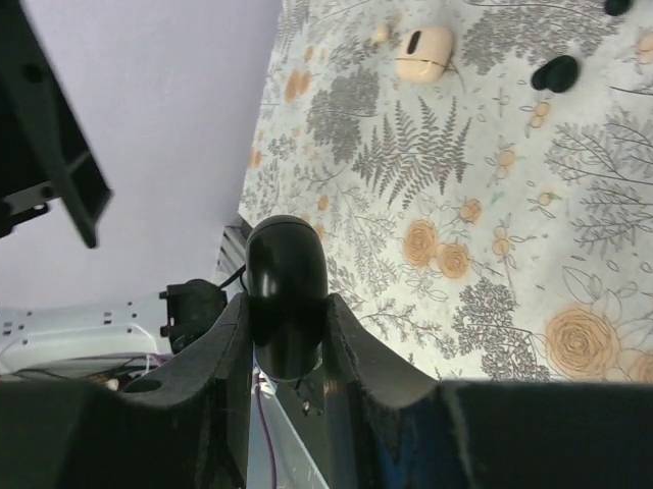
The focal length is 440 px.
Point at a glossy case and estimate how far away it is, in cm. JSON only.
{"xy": [287, 264], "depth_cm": 12.2}
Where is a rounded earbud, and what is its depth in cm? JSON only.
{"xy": [554, 74], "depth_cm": 26.2}
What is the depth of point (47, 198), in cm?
22.1
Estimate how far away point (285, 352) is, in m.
0.134
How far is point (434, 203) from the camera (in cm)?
35.8
